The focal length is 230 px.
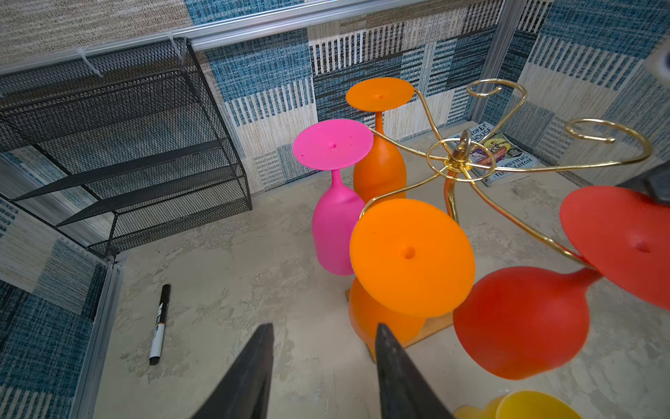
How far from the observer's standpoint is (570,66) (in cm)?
56.3

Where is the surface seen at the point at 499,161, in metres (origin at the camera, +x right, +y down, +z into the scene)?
(0.478, -0.104, 0.627)

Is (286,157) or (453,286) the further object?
(286,157)

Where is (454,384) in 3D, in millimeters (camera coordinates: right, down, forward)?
(207, 264, 364)

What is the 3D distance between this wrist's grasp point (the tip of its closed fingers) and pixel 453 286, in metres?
0.087

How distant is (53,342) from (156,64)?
528mm

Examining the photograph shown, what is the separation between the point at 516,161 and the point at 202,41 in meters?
0.763

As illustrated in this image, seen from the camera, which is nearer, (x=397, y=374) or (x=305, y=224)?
(x=397, y=374)

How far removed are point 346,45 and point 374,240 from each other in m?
0.542

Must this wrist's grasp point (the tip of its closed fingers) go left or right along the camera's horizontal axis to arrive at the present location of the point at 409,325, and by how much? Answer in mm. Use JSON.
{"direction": "right", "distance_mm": 80}

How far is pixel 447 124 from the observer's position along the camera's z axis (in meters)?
0.832

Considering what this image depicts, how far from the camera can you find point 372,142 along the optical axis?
0.211 metres

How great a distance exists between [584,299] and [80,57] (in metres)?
0.655

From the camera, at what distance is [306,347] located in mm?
419

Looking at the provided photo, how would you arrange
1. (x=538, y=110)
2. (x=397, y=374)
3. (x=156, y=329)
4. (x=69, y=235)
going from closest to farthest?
(x=397, y=374) < (x=156, y=329) < (x=69, y=235) < (x=538, y=110)

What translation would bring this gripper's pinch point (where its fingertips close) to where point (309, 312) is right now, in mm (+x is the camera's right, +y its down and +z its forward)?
(-23, 149, 363)

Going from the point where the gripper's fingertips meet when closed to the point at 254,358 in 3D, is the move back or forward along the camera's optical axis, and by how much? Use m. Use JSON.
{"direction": "back", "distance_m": 0.022}

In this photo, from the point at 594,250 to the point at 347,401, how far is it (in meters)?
0.372

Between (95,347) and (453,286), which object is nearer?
(453,286)

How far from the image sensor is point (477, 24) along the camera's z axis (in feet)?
2.090

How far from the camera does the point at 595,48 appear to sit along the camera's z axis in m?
0.515

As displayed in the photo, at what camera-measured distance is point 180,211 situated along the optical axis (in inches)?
24.29

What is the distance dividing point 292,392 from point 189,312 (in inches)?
10.22

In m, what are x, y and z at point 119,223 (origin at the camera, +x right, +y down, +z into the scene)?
(-0.489, 0.048, 0.567)

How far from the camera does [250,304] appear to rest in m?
0.480

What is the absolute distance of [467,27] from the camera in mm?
633

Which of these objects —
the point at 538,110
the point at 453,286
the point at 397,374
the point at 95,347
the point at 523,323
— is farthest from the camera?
the point at 538,110
